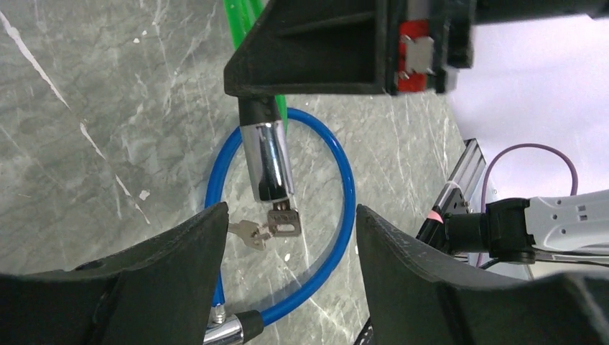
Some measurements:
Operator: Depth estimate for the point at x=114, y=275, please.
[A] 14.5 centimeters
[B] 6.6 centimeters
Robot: [B]
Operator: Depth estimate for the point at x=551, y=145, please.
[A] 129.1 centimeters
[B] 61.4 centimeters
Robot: [B]
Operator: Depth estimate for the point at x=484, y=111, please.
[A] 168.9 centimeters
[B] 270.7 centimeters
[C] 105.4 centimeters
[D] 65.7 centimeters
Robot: [D]
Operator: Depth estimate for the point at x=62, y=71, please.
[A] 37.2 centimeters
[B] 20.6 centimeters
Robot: [B]
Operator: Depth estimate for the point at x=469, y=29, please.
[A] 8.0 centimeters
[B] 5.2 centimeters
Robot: [A]
